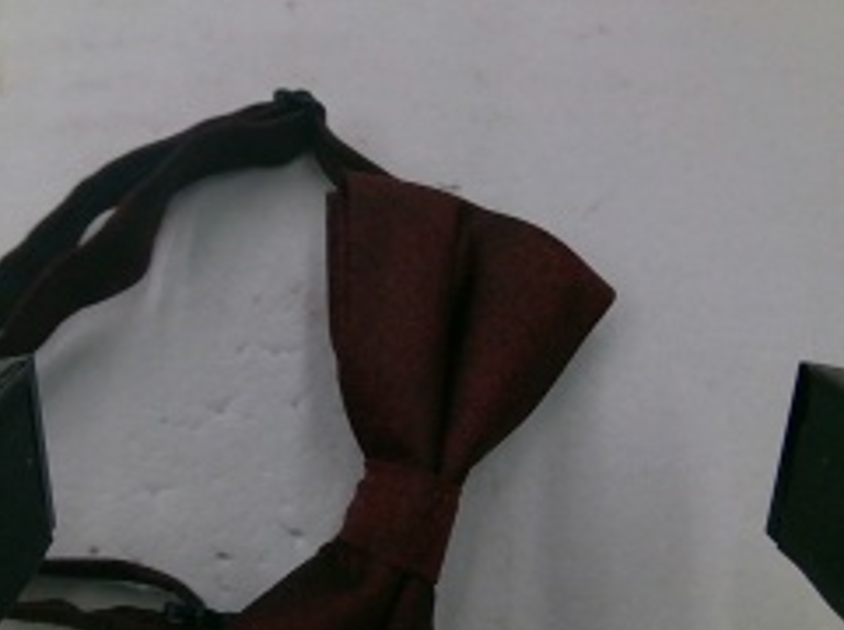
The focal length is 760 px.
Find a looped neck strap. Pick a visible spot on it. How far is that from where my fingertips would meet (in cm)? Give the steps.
Where the fingertips would meet: pixel (397, 396), depth ≈ 11.4 cm
Looped neck strap: pixel (57, 274), depth ≈ 14.7 cm
Forward = object depth − fingertip depth = 14.7 − 11.4 = 3.3 cm
Right of the fingertips ≈ -6.3 cm
Down from the fingertips ≈ -2.1 cm
Straight-line distance = √(forward² + right² + down²) = √(3.3² + (-6.3)² + (-2.1)²) = 7.4 cm
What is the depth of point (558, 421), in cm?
14.7
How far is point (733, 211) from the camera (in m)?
0.157
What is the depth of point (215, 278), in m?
0.161
